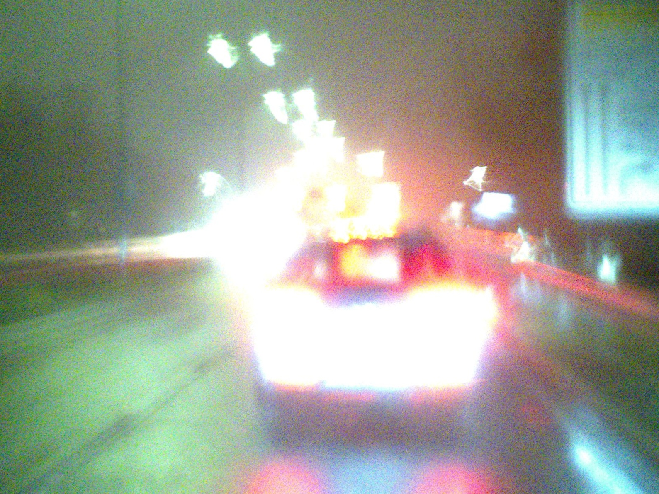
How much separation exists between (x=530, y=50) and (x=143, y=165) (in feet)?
59.4

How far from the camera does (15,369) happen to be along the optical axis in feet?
47.1

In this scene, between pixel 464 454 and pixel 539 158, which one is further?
pixel 539 158

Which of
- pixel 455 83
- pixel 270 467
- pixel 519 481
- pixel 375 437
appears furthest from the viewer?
pixel 455 83

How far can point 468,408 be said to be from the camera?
978 cm

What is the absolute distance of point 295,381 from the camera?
9800mm

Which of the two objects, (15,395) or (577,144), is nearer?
(15,395)

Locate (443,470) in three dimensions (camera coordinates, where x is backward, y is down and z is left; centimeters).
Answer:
(-908, 142, -73)

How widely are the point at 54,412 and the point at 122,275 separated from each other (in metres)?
24.7

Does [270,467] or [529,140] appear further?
[529,140]

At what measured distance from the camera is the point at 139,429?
10.7 metres

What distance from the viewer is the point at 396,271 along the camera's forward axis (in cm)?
987

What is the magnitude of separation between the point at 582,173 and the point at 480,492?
13564mm

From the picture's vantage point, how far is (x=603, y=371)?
14.2 meters

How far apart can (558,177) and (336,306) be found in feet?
39.7

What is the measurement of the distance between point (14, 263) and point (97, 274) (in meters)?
6.18

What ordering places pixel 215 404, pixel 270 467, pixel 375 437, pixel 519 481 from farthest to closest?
pixel 215 404
pixel 375 437
pixel 270 467
pixel 519 481

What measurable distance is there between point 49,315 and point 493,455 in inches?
636

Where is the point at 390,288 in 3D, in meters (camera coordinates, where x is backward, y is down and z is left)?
(-9.88, 0.29, -0.42)

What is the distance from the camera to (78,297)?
28.9 meters

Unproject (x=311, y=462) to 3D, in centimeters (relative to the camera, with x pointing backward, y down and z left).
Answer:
(-932, 140, 12)

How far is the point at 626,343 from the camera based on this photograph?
17.7 meters

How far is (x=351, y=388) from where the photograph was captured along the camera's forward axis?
9.72 metres
